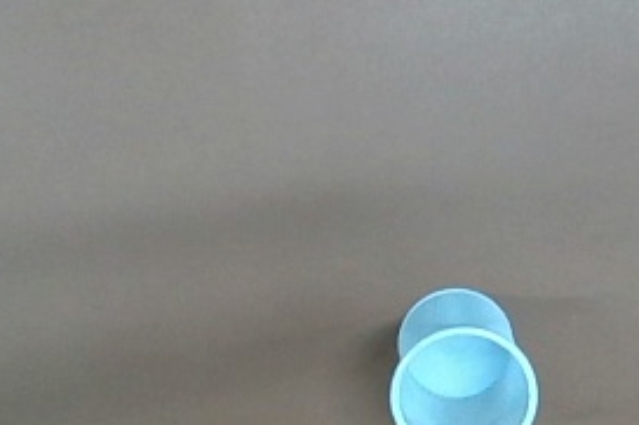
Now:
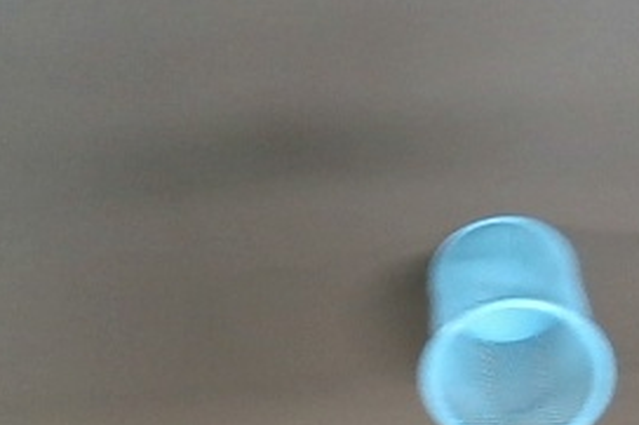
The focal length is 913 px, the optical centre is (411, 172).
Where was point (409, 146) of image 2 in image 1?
[376, 232]
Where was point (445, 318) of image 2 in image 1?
[408, 347]
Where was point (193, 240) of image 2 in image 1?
[203, 317]
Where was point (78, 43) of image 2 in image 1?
[119, 158]
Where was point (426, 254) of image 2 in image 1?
[393, 324]
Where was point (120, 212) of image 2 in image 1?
[145, 295]
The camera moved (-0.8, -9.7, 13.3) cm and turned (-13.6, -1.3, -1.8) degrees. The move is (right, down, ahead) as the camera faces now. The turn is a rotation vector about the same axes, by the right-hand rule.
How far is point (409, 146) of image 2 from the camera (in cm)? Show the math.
Same point in image 1: (376, 232)
Lens distortion: small
With the camera's turn undone = (376, 232) rotated by (13.6, 1.3, 1.8) degrees = (398, 13)
Parallax in y = 13 - 146 = -133 px
Pixels from centre = 13 - 172 = -159 px
Depth = (focal length * move down - pixels from centre * move ahead) / parallax = (913 * (-9.7) - (-159) * 13.3) / (-133) = (-8856.1 - (-2114.7)) / (-133) = -6741.4 / (-133) = 50.7 cm
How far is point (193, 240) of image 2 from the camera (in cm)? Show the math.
Same point in image 1: (203, 317)
Lens distortion: small
With the camera's turn undone = (203, 317) rotated by (13.6, 1.3, 1.8) degrees = (225, 93)
Parallax in y = 93 - 240 = -147 px
Pixels from centre = 93 - 172 = -79 px
Depth = (focal length * move down - pixels from centre * move ahead) / parallax = (913 * (-9.7) - (-79) * 13.3) / (-147) = (-8856.1 - (-1050.7)) / (-147) = -7805.4 / (-147) = 53.1 cm
